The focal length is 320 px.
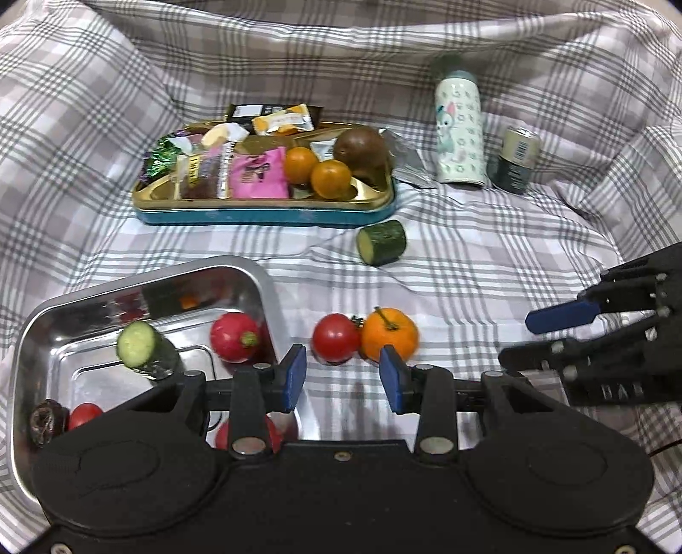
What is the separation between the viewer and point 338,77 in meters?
0.40

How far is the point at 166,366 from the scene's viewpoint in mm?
197

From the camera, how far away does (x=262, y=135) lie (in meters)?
0.37

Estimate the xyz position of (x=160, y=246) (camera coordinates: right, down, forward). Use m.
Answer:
(-0.191, -0.031, 0.289)

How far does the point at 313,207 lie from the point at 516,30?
0.36 m

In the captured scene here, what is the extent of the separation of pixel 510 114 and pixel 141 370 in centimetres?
53.8

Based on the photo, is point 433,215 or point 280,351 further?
point 433,215

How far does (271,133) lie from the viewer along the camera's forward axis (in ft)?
1.25

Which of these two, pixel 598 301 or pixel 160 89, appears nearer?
pixel 598 301

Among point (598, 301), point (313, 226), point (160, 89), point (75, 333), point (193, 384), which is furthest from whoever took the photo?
point (160, 89)

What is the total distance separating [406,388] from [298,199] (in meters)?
0.24

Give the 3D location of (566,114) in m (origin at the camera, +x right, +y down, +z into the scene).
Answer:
(0.322, -0.235, 0.330)

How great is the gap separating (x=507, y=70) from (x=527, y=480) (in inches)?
19.54

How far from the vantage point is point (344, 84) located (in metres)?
0.41

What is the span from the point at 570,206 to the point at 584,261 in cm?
12.6

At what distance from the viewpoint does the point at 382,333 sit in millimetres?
213

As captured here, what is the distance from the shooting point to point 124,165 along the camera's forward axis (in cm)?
31.9

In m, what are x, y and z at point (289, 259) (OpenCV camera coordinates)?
(-0.046, -0.015, 0.265)

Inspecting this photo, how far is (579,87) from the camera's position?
0.29 meters

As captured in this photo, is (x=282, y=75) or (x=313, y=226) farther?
(x=282, y=75)

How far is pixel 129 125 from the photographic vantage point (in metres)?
0.32

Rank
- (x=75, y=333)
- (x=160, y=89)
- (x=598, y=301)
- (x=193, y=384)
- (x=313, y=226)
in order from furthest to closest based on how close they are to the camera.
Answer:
(x=160, y=89) → (x=313, y=226) → (x=75, y=333) → (x=598, y=301) → (x=193, y=384)

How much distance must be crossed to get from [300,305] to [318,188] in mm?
111
